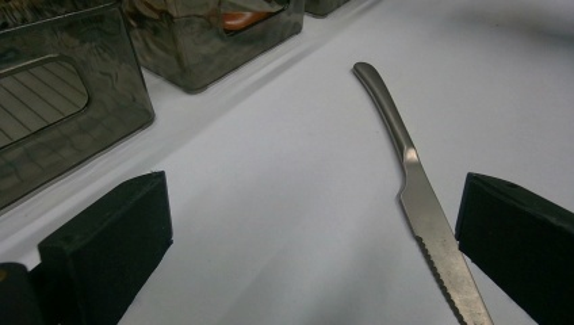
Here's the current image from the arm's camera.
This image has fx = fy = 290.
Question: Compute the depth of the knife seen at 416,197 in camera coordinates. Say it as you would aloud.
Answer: one hundred sixty-eight millimetres

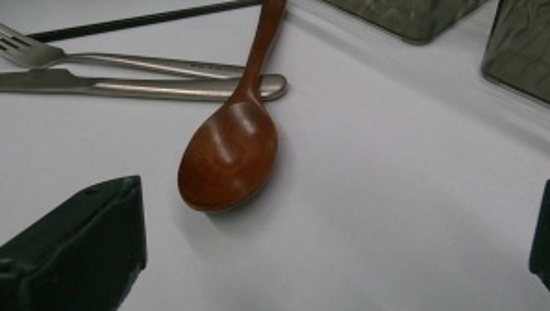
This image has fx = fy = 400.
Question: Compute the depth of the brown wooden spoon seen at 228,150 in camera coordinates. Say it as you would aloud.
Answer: one hundred seventy-seven millimetres

